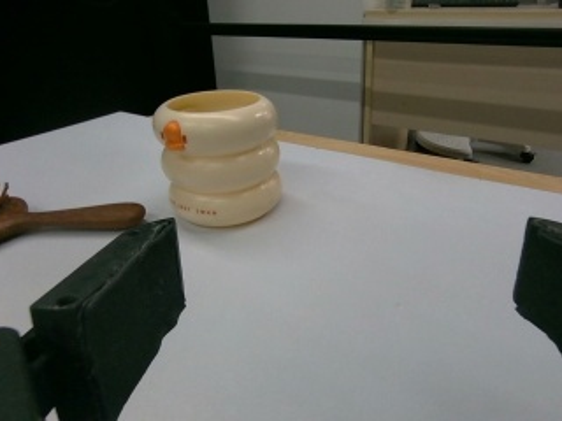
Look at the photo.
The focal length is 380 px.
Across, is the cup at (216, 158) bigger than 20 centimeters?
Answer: No
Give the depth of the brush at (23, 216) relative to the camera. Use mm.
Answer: 320 millimeters
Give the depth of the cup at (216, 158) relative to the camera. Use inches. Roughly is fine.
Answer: 12 inches
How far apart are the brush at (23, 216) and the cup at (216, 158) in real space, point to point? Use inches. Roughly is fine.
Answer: 7 inches
